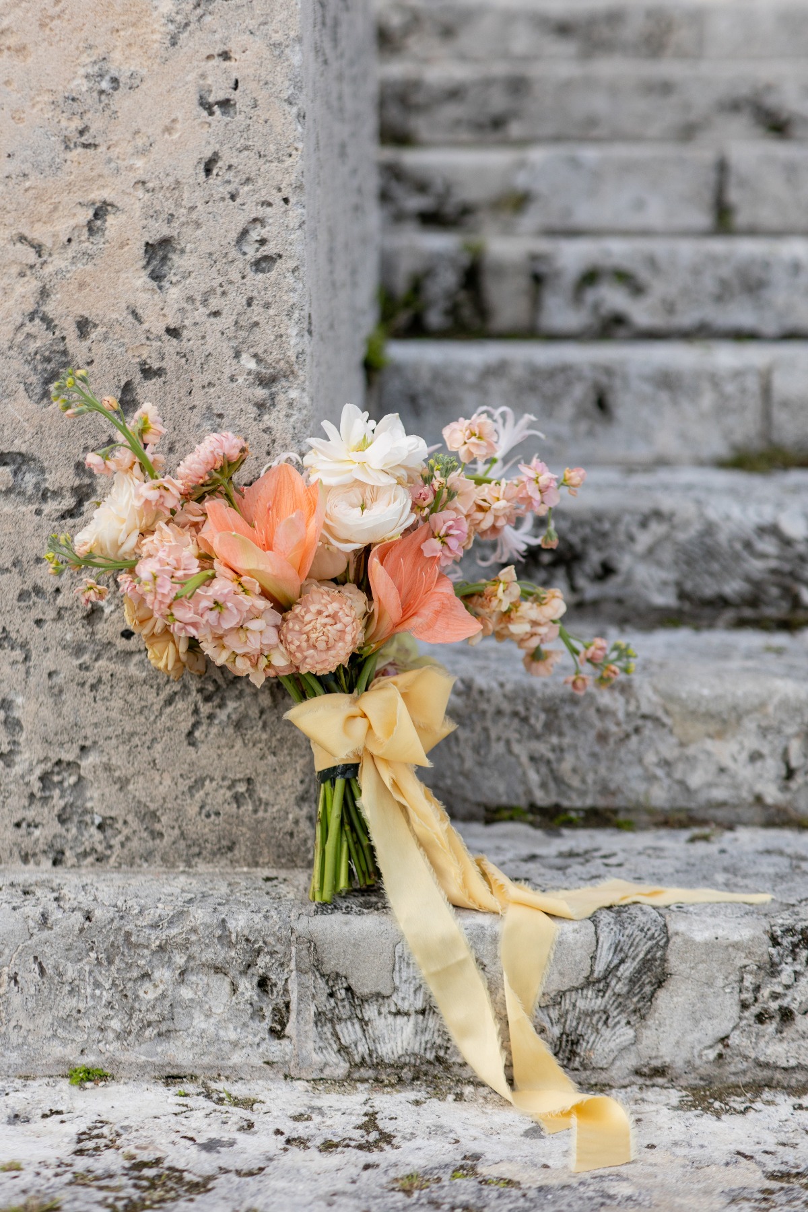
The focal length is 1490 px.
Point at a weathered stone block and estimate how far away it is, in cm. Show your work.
Location: (594, 395)
Edge pixels: (383, 381), (765, 402)
Size in pixels = √((765 − 383)² + (402 − 381)²) = 383 px
Actual size ≈ 45.4 cm
Depth = focal length × actual size ÷ size in pixels = 1490 × 45.4 ÷ 383 = 176.6 cm
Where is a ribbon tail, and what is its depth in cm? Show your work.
Location: (433, 933)
Edge pixels: (366, 751), (509, 1098)
Size in pixels = √((509 − 366)² + (1098 − 751)²) = 375 px
Actual size ≈ 27.6 cm
Depth = focal length × actual size ÷ size in pixels = 1490 × 27.6 ÷ 375 = 109.7 cm
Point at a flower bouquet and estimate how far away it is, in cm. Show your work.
Location: (367, 679)
Edge pixels: (71, 369), (627, 1157)
Size in pixels = √((627 − 71)² + (1157 − 369)²) = 964 px
Actual size ≈ 70.6 cm
Depth = focal length × actual size ÷ size in pixels = 1490 × 70.6 ÷ 964 = 109.1 cm
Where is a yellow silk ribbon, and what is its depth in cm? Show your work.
Location: (471, 886)
Edge pixels: (355, 697), (613, 1163)
Size in pixels = √((613 − 355)² + (1163 − 697)²) = 533 px
Actual size ≈ 39.4 cm
Depth = focal length × actual size ÷ size in pixels = 1490 × 39.4 ÷ 533 = 110.1 cm
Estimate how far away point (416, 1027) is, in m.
1.112
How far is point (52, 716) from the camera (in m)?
1.178
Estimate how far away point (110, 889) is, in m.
1.147
